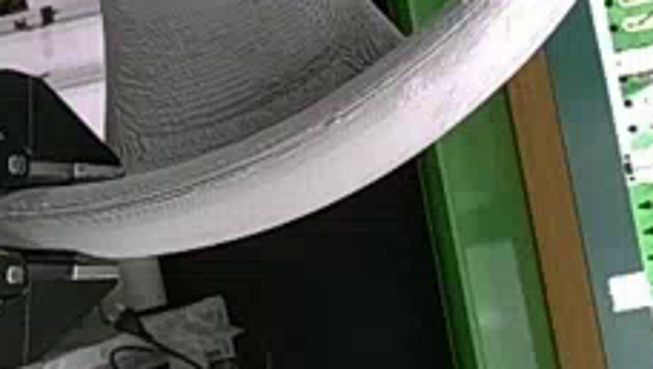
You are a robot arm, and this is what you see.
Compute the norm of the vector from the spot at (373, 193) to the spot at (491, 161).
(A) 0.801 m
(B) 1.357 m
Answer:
A
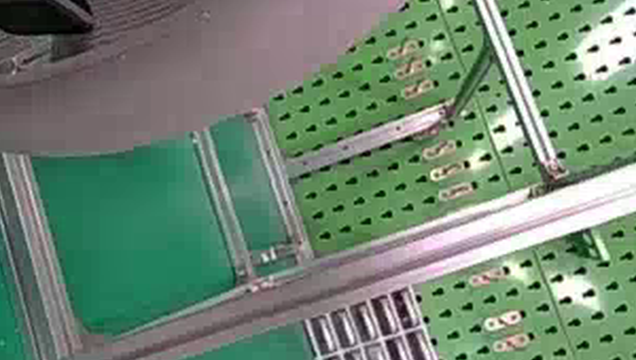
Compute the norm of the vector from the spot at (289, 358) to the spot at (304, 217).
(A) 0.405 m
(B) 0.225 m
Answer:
A
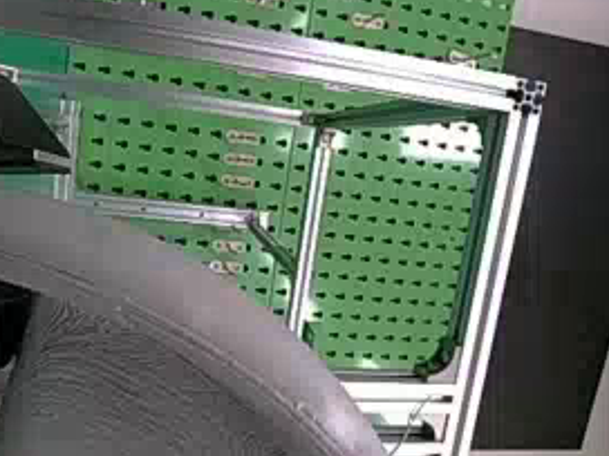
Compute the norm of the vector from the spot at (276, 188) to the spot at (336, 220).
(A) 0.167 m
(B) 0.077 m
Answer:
A
